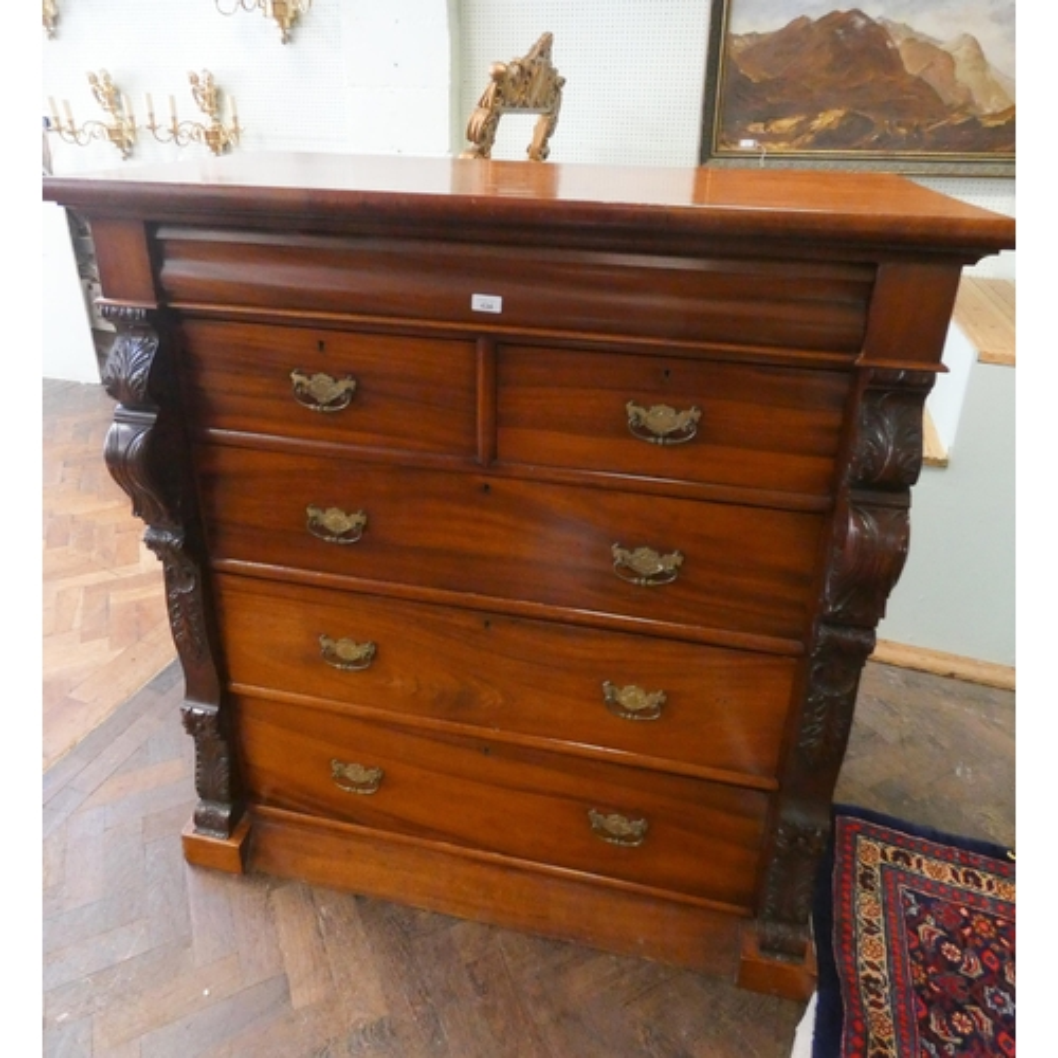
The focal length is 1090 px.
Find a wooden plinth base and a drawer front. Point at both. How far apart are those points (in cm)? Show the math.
Wooden plinth base: at (494, 894), depth ≈ 195.6 cm
Drawer front: at (527, 284), depth ≈ 147.2 cm
Offset across the image ≈ 98.9 cm
Depth offset = 195.6 - 147.2 = 48.4 cm
Total distance = √(offset across the image² + depth offset²) = √(98.9² + 48.4²) = 110.1 cm
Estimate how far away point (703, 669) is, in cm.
165.7
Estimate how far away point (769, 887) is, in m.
1.770
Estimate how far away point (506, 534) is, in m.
1.637
